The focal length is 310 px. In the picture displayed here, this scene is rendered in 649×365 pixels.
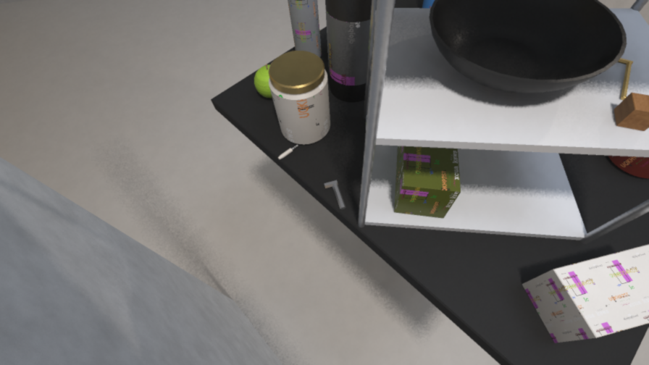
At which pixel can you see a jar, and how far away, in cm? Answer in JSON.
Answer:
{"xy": [300, 95], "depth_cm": 43.3}

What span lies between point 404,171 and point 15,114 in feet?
8.834

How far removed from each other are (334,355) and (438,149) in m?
1.068

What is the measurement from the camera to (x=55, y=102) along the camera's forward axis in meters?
2.040

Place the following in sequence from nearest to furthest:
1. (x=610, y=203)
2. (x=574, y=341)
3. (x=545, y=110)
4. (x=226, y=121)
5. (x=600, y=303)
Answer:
(x=545, y=110) → (x=600, y=303) → (x=574, y=341) → (x=610, y=203) → (x=226, y=121)

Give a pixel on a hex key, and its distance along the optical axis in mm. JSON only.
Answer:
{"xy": [337, 193], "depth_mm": 465}

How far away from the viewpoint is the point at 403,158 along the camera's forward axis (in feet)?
1.316

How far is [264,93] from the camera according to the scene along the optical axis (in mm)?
561

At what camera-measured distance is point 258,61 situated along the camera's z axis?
2.142 m

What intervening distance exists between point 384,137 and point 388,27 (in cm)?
10.8

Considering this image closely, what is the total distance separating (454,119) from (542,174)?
27.5 centimetres

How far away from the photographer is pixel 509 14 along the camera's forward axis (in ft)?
1.107

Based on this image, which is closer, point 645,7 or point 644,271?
point 644,271

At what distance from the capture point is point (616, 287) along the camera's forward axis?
317 millimetres

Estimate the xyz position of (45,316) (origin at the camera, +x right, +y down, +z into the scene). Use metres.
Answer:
(-0.246, 0.118, 0.271)

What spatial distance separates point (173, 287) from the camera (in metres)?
0.677

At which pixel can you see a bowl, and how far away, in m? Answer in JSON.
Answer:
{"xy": [527, 41], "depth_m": 0.328}

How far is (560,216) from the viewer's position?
0.423 metres

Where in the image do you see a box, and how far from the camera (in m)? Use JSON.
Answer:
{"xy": [426, 180], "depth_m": 0.377}

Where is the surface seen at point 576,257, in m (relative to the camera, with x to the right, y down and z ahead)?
(0.330, 0.098, 0.403)

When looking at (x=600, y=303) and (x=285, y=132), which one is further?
(x=285, y=132)
